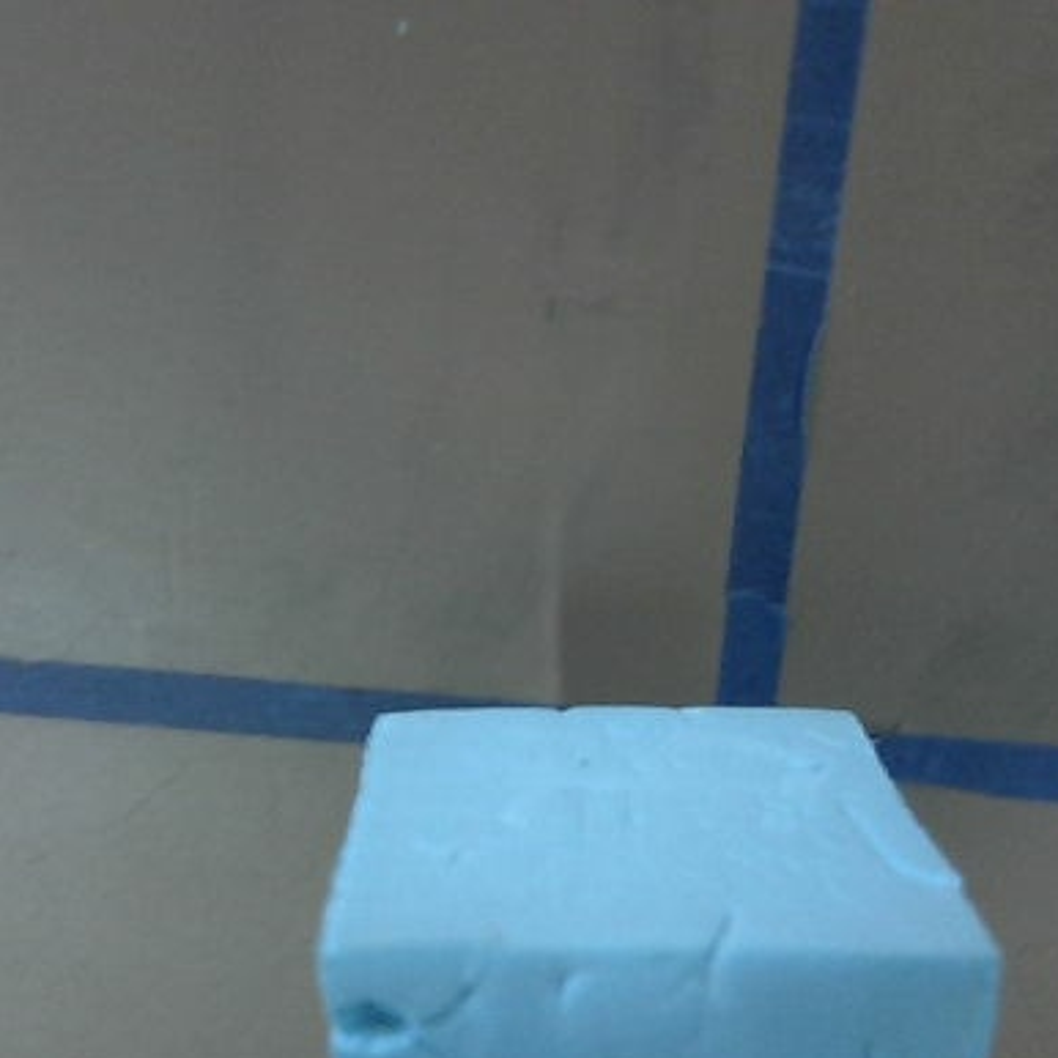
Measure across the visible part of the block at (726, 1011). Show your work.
True size: about 5.7 cm
Endpoints: (327, 1011), (993, 1011)
Size in the image = 993 - 327 = 666 px
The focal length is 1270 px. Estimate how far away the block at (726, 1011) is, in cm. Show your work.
Distance = focal length * true size / size in the image = 1270 * 5.7 / 666 = 10.9 cm
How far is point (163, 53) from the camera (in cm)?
18.2
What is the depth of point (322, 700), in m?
0.209
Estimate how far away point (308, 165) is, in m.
0.186
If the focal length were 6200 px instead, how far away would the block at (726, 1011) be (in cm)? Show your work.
Distance = focal length * true size / size in the image = 6200 * 5.7 / 666 = 53.1 cm
